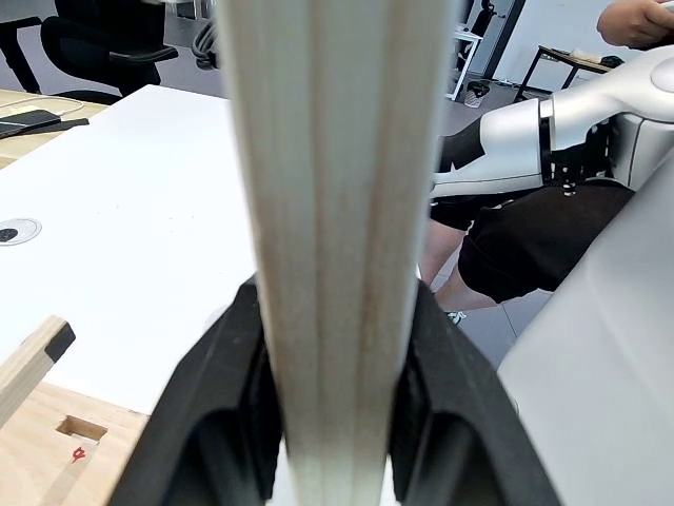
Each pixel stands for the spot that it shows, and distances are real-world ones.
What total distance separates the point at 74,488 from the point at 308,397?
27.4cm

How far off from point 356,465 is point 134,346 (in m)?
0.354

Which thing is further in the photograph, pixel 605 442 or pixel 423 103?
pixel 605 442

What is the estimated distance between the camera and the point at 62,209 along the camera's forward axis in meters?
0.479

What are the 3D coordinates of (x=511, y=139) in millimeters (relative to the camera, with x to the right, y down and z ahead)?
(155, -106, 282)

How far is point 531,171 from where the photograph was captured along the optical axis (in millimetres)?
287

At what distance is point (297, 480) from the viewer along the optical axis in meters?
0.077

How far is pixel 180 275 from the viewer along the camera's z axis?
16.82 inches

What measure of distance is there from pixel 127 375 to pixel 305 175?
0.364 metres

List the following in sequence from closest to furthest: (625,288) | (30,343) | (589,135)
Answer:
(30,343) < (625,288) < (589,135)

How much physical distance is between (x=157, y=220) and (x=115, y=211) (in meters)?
0.066

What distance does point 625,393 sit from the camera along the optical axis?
0.200 meters

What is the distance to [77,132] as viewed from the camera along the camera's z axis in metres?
0.645

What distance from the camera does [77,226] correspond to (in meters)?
0.460

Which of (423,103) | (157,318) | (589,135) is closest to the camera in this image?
(423,103)

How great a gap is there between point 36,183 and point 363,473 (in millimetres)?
672

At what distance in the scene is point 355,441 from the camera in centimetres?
6.9

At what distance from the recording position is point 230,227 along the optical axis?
1.692 feet

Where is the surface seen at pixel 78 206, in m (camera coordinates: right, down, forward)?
(-0.392, -0.083, 0.490)

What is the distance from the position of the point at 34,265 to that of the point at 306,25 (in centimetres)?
51.8

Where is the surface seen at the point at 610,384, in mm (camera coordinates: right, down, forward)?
(180, 81, 209)

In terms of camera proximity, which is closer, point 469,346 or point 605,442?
point 469,346

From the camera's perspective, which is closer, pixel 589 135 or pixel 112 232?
pixel 589 135
